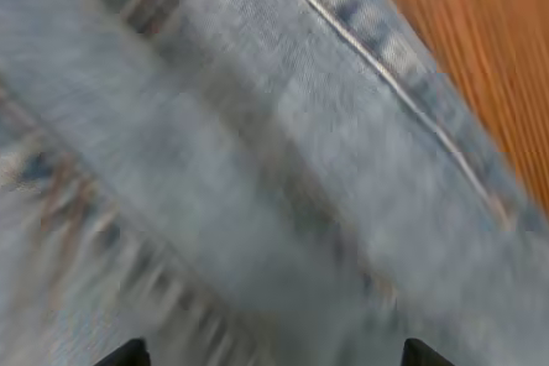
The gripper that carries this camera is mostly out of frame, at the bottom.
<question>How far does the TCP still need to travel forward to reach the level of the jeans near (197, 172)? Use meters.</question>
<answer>That'd be 0.066m.</answer>
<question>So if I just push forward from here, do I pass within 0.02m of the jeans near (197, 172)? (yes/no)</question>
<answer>no</answer>
